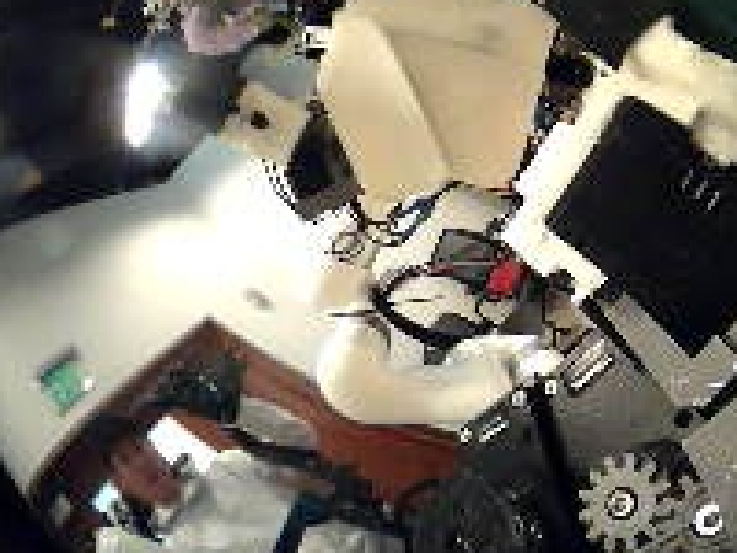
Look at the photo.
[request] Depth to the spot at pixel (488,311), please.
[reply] 211.0 cm
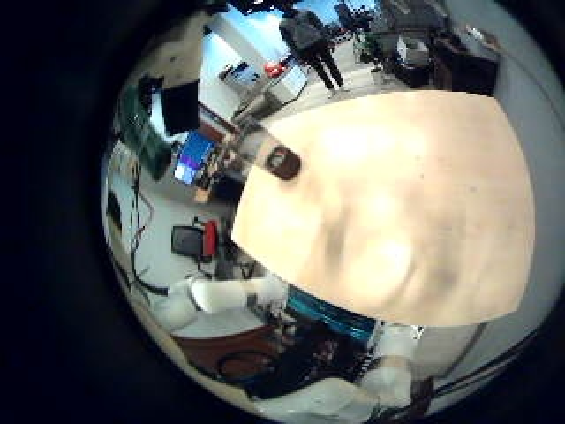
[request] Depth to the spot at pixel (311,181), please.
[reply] 45.9 cm
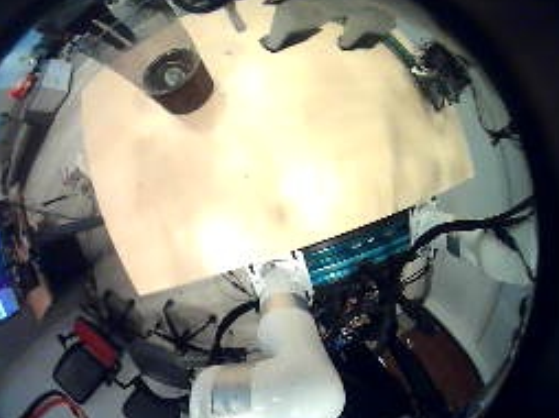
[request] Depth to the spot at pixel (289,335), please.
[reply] 17.2 cm
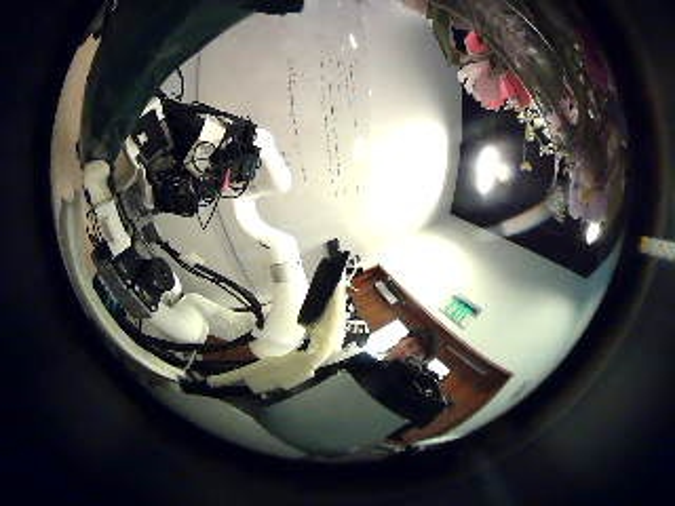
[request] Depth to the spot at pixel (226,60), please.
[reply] 73.2 cm
